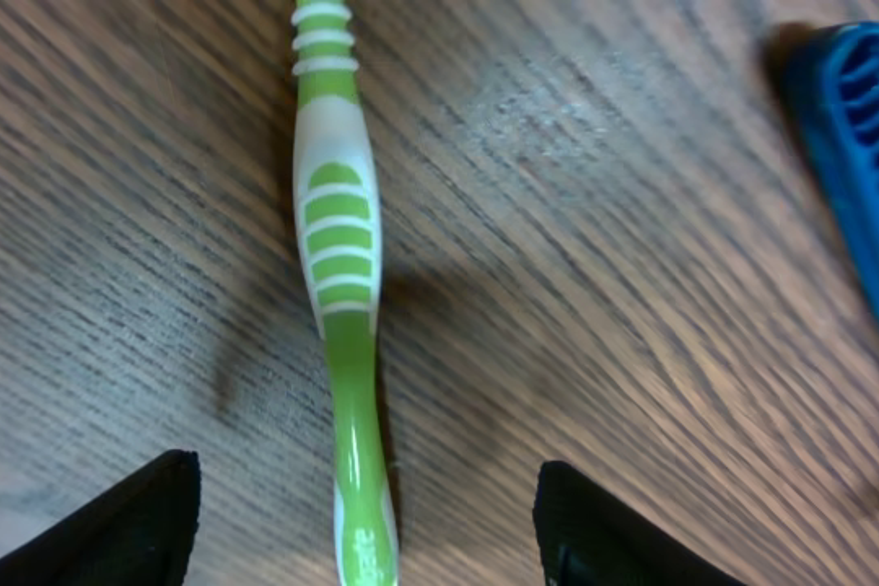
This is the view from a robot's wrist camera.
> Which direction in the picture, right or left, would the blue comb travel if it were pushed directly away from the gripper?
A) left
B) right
B
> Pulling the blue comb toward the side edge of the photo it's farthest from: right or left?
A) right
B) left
B
